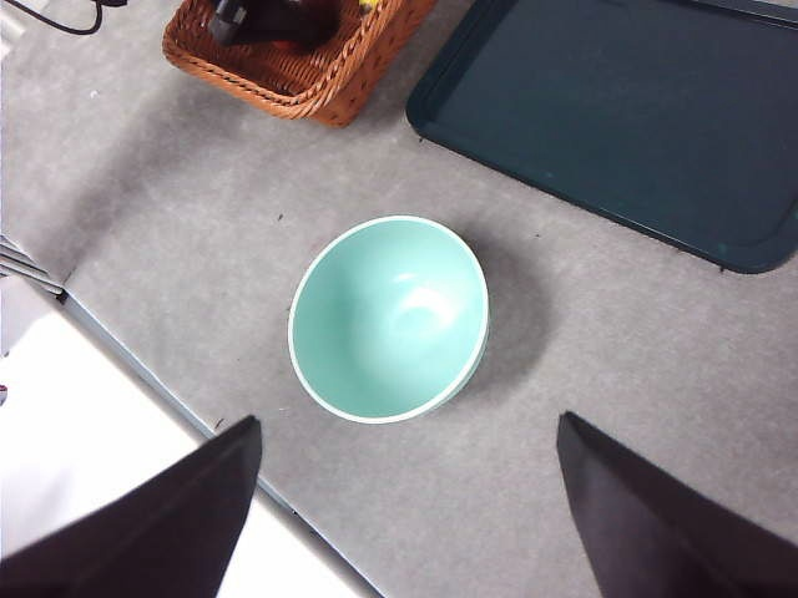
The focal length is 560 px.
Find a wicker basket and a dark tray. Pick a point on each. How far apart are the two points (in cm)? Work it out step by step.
Wicker basket: pixel (326, 86), depth ≈ 37.4 cm
Dark tray: pixel (646, 111), depth ≈ 35.1 cm
Offset across the image ≈ 20.4 cm
Depth offset = 37.4 - 35.1 = 2.3 cm
Total distance = √(offset across the image² + depth offset²) = √(20.4² + 2.3²) = 20.5 cm
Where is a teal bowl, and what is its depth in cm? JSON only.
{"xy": [389, 317], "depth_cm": 36.9}
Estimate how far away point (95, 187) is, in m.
0.52
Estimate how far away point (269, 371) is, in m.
0.39
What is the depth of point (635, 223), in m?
0.33
